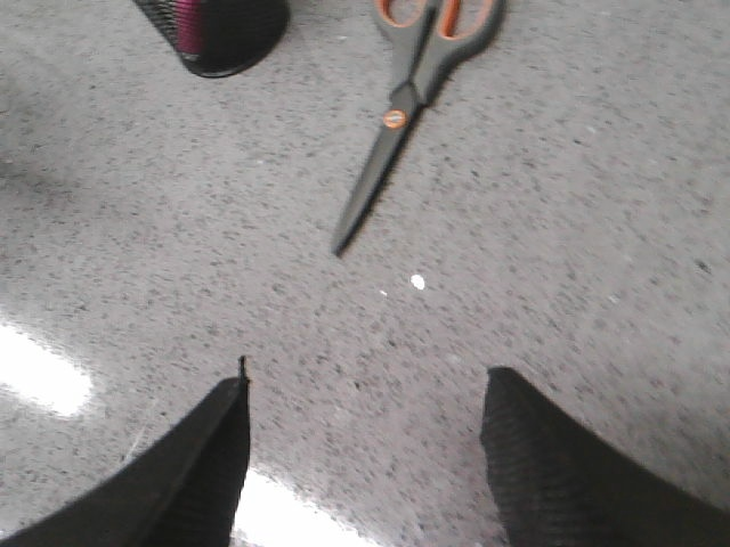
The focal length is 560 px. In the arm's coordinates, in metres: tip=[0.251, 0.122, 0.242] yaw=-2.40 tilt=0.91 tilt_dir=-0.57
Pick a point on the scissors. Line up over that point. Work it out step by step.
Scissors: pixel (429, 48)
Spot straight below the gripper: (473, 486)
Offset right in the image ≈ 0.006 m (as if seen from straight overhead; perspective puts the point's pixel left of the landing spot)
Offset up in the image ≈ 0.223 m
Image right, in the arm's axes = (cos(yaw), sin(yaw)) = (cos(-2.40), sin(-2.40)) = (-0.737, -0.675)
Image up, in the arm's axes = (-sin(yaw), cos(yaw)) = (0.675, -0.737)
Move = offset right × image right + offset up × image up = 0.006 × (-0.737, -0.675) + 0.223 × (0.675, -0.737) = (0.146, -0.168) m
Target = tip + move = (0.251, 0.122) + (0.146, -0.168) = (0.397, -0.046) m
Distance to move = √(0.146² + (-0.168)²) = 0.223 m
Lined up before the move (within 0.02 m)? 0.223 ≥ 0.02, so no
